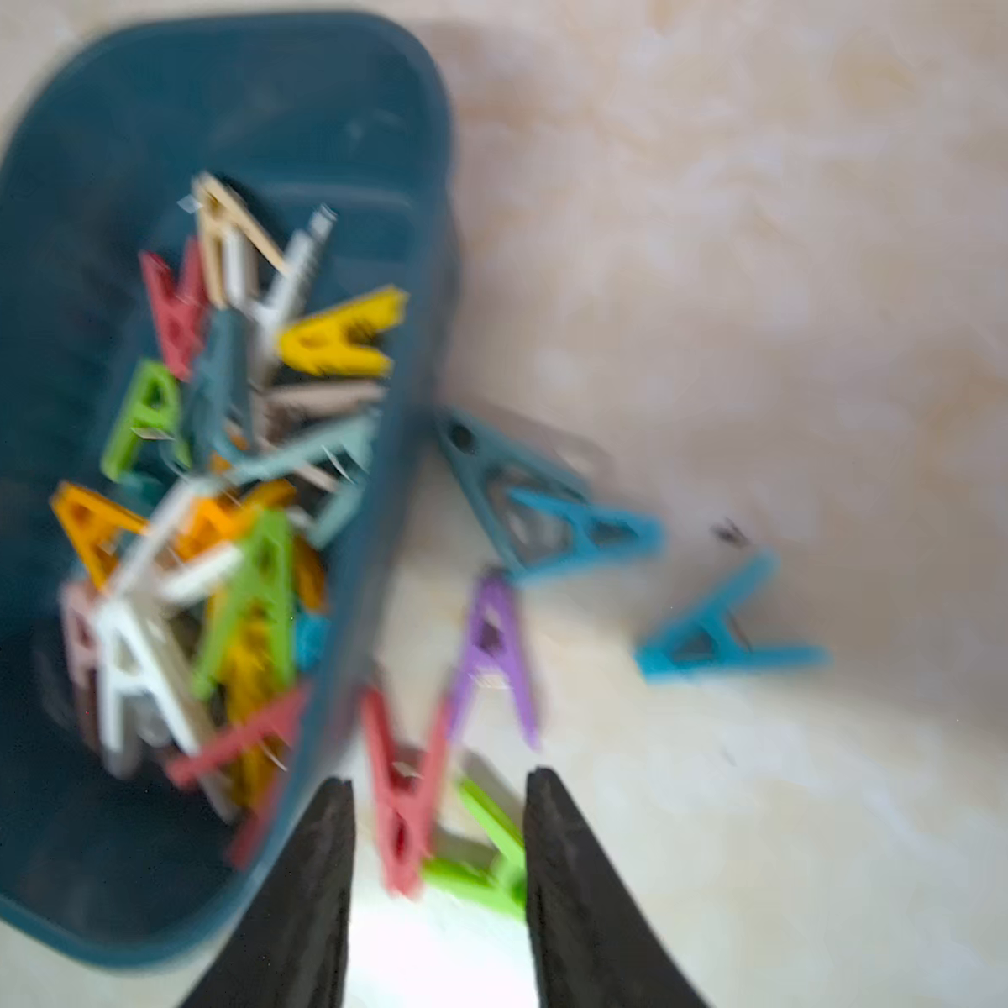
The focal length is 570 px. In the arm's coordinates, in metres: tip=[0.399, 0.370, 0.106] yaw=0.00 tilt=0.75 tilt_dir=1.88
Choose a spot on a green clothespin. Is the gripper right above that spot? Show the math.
Green clothespin: pixel (495, 887)
Spot straight below the gripper: (523, 739)
Gap right in the picture ~ -0.009 m
Gap up in the picture ~ -0.037 m
Picture right, in the arm's axes = (cos(yaw), sin(yaw)) = (cos(0.00), sin(0.00)) = (1.000, 0.000)
Picture up, in the arm's axes = (-sin(yaw), cos(yaw)) = (0.000, 1.000)
Move = gap right * picture right + gap up * picture up = -0.009 * (1.000, 0.000) + (-0.037) * (0.000, 1.000) = (-0.009, -0.037) m
Target = tip + move = (0.399, 0.370) + (-0.009, -0.037) = (0.390, 0.333) m
Distance to move = sqrt((-0.009)**2 + (-0.037)**2) = 0.038 m
Lined up (within 0.02 m)? 0.038 >= 0.02, so no
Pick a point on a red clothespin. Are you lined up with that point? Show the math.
Red clothespin: pixel (405, 795)
Spot straight below the gripper: (523, 739)
Gap right in the picture ~ -0.035 m
Gap up in the picture ~ -0.015 m
Picture right, in the arm's axes = (cos(yaw), sin(yaw)) = (cos(0.00), sin(0.00)) = (1.000, 0.000)
Picture up, in the arm's axes = (-sin(yaw), cos(yaw)) = (0.000, 1.000)
Move = gap right * picture right + gap up * picture up = -0.035 * (1.000, 0.000) + (-0.015) * (0.000, 1.000) = (-0.035, -0.015) m
Target = tip + move = (0.399, 0.370) + (-0.035, -0.015) = (0.364, 0.355) m
Distance to move = sqrt((-0.035)**2 + (-0.015)**2) = 0.038 m
Lined up (within 0.02 m)? 0.038 >= 0.02, so no
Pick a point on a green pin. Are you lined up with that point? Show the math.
Green pin: pixel (259, 585)
Spot straight below the gripper: (523, 739)
Gap right in the picture ~ -0.078 m
Gap up in the picture ~ 0.043 m
Picture right, in the arm's axes = (cos(yaw), sin(yaw)) = (cos(0.00), sin(0.00)) = (1.000, 0.000)
Picture up, in the arm's axes = (-sin(yaw), cos(yaw)) = (0.000, 1.000)
Move = gap right * picture right + gap up * picture up = -0.078 * (1.000, 0.000) + 0.043 * (0.000, 1.000) = (-0.078, 0.043) m
Target = tip + move = (0.399, 0.370) + (-0.078, 0.043) = (0.321, 0.413) m
Distance to move = sqrt((-0.078)**2 + 0.043**2) = 0.089 m
Lined up (within 0.02 m)? 0.089 >= 0.02, so no
